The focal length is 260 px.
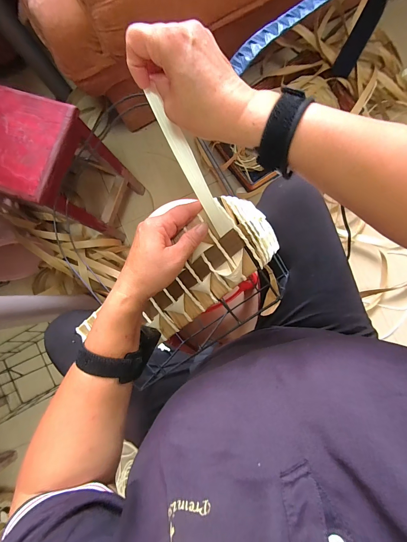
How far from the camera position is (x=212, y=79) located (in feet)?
0.718

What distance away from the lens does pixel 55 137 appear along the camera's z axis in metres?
0.562

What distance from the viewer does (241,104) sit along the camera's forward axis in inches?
8.84

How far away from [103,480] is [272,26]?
768mm

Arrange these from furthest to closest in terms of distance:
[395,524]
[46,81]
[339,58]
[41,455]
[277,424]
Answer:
[46,81] → [339,58] → [41,455] → [277,424] → [395,524]

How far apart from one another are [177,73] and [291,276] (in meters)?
0.371

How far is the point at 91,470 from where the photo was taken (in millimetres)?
274

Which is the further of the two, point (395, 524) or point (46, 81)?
point (46, 81)

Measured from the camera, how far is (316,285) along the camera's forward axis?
0.466 meters

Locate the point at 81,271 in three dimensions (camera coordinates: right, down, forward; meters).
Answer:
(-0.385, 0.002, 0.829)

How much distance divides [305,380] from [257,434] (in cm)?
6.3

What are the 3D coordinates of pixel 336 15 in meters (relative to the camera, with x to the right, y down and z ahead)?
(0.424, -0.815, 0.838)

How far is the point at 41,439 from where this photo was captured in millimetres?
270

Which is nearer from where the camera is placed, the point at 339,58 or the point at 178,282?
the point at 178,282

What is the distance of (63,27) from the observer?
53.2cm

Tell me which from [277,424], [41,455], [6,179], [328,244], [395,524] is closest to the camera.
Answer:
[395,524]

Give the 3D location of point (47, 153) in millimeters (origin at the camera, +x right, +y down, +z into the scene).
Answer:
(-334, -253, 564)

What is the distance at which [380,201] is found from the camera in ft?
0.747

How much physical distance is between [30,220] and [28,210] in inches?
3.13

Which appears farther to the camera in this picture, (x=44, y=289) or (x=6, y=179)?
(x=44, y=289)

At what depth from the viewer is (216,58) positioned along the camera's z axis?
0.727 ft

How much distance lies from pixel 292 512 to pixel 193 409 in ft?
0.368

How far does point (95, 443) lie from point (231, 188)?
85.1cm
